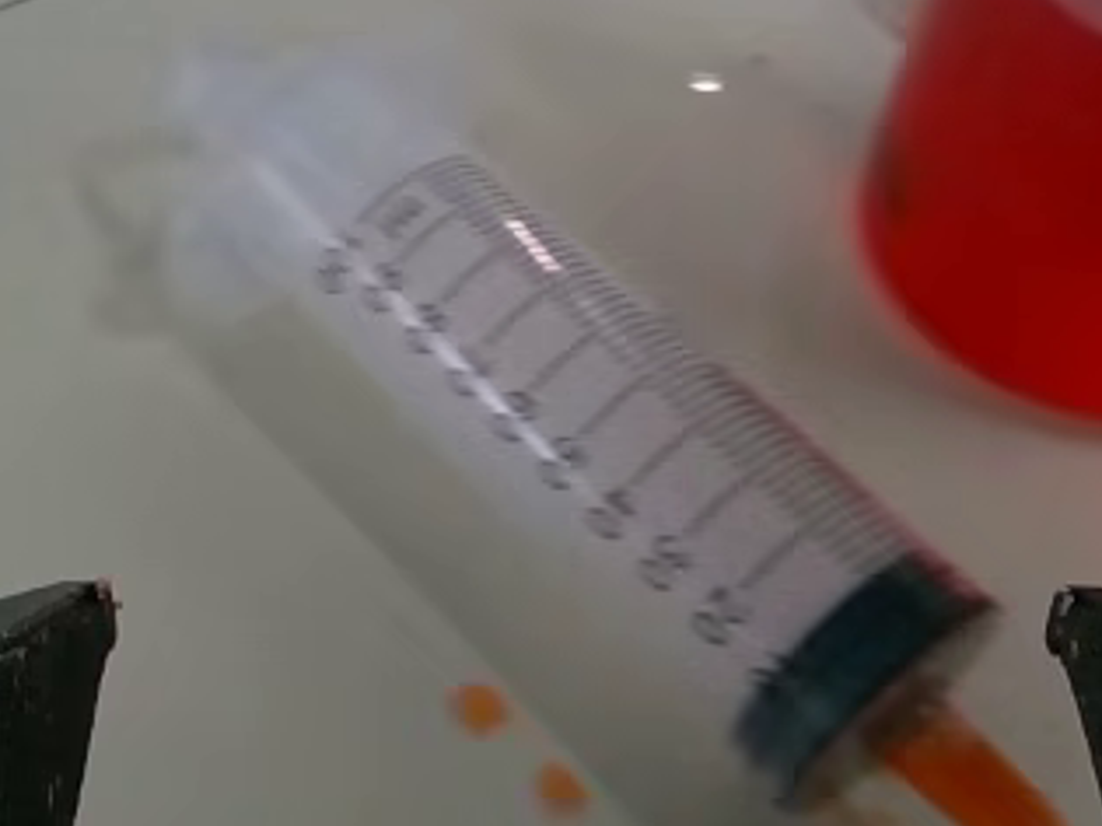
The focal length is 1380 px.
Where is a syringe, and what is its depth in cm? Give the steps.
Location: (694, 596)
Endpoints: (500, 663), (745, 389)
Span in pixels = sqrt((745 - 500)**2 + (663 - 389)**2) = 368 px
True span ~ 4.8 cm
Depth = focal length * true span / span in pixels = 1380 * 4.8 / 368 = 18.0 cm
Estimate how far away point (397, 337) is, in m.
0.196
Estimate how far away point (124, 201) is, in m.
0.230
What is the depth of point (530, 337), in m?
0.186
